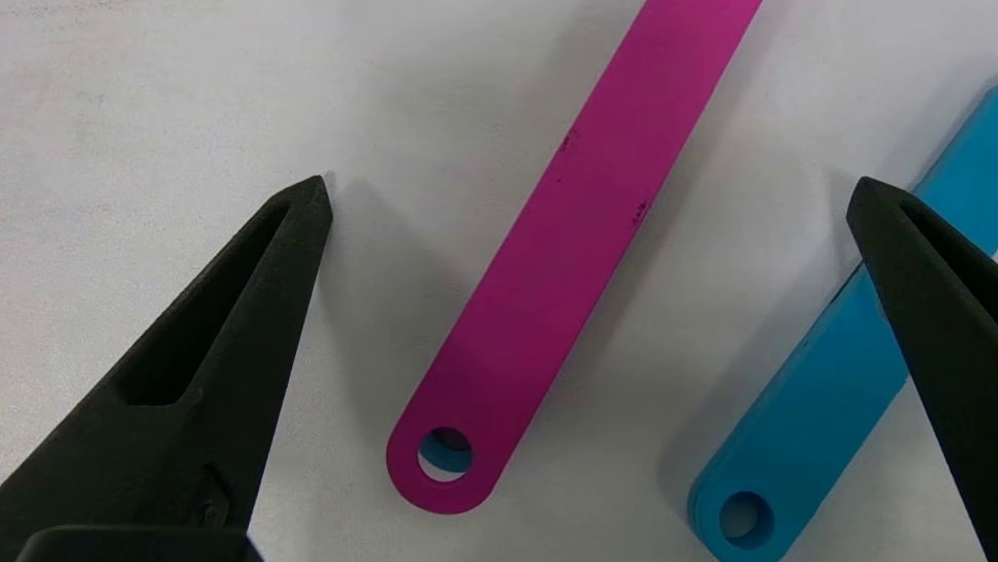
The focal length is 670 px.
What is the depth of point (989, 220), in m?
0.130
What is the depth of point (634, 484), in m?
0.126
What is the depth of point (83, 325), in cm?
12.4
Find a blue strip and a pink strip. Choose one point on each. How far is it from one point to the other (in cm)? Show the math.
Blue strip: pixel (784, 455), depth ≈ 12.1 cm
Pink strip: pixel (522, 318), depth ≈ 11.8 cm
Offset across the image ≈ 5.3 cm
Depth offset = 12.1 - 11.8 = 0.3 cm
Straight-line distance = √(offset across the image² + depth offset²) = √(5.3² + 0.3²) = 5.3 cm
